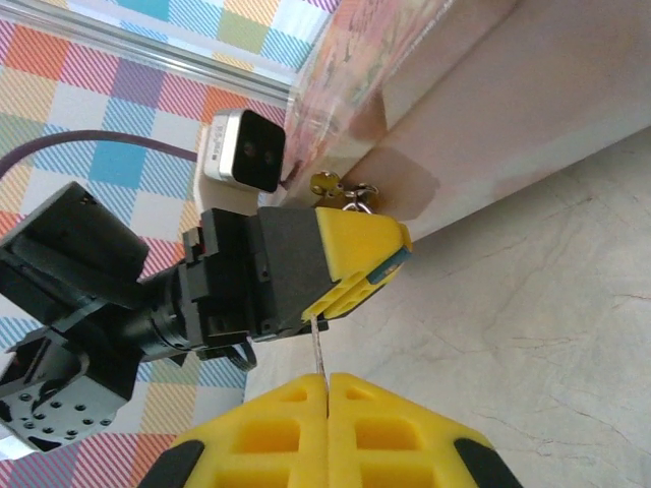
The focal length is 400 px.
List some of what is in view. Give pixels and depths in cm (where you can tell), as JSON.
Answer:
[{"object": "small brassy ring", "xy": [326, 184]}, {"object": "key", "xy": [316, 349]}, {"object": "padlock", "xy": [391, 263], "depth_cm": 18.9}]

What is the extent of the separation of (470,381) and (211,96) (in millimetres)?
813

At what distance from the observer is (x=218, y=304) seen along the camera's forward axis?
0.193 meters

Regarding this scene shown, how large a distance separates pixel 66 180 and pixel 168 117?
228 mm

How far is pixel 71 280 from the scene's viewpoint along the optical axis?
0.208m

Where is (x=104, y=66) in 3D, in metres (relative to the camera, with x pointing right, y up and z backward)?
(-0.428, 0.354, -0.782)

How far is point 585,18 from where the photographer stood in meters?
0.109

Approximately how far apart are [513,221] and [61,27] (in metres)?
0.894

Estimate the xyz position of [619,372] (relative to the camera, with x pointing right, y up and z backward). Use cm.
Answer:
(11.5, -4.9, -15.2)

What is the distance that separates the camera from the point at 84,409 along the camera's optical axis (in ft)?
0.808

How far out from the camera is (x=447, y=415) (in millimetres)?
234

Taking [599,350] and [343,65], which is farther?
[343,65]

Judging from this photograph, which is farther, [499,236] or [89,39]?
[89,39]

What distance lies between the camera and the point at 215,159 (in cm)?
21.6

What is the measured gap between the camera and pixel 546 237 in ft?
0.636

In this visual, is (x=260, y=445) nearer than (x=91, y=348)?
Yes

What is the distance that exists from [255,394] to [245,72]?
0.656m

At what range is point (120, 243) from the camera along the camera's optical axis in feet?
0.745
